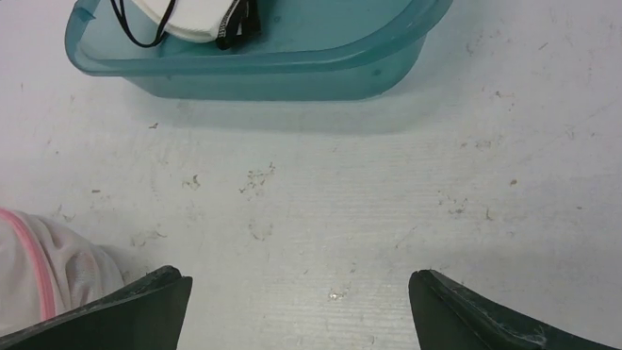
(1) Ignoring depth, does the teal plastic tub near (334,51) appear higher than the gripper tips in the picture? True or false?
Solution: true
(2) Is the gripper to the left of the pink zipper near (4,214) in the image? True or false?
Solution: false
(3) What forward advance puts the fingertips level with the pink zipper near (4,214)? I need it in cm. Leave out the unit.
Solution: 11.9
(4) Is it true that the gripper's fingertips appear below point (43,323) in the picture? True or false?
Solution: false
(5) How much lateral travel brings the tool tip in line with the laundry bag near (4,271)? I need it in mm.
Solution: 209 left
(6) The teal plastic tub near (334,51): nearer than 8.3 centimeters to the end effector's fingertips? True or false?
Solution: false
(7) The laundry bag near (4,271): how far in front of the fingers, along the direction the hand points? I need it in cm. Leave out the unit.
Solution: 7.7
